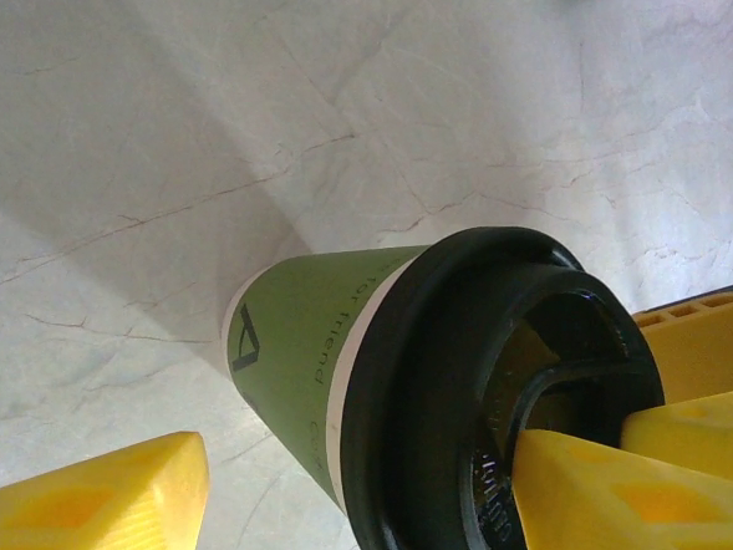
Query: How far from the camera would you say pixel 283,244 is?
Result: 19.9 cm
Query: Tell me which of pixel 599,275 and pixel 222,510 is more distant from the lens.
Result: Pixel 599,275
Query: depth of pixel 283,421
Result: 13.0 cm
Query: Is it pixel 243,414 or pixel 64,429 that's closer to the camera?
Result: Pixel 64,429
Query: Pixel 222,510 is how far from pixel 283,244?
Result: 11.0 cm
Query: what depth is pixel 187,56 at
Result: 17.1 cm
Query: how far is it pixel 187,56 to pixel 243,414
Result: 13.7 cm
